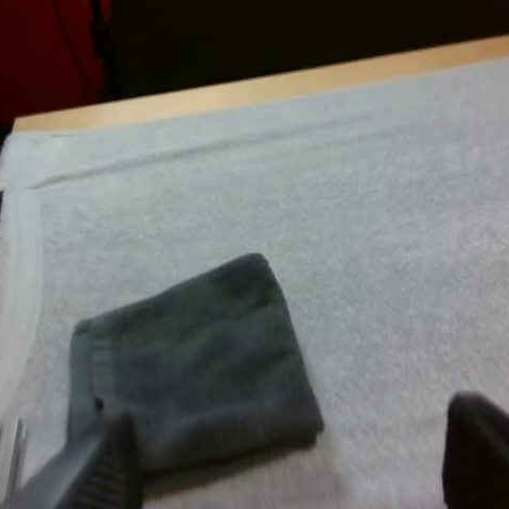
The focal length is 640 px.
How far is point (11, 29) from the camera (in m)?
1.14
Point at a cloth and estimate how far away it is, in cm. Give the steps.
Pixel: (199, 360)
Edge pixels: (70, 415), (296, 343)
Apparent span = sqrt((296 - 70)**2 + (415 - 343)**2) = 237 px
Actual span ~ 14.7 cm
Distance from the camera = focal length * actual span / apparent span = 640 * 14.7 / 237 = 39.7 cm
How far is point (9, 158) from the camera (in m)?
0.59
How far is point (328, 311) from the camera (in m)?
0.46
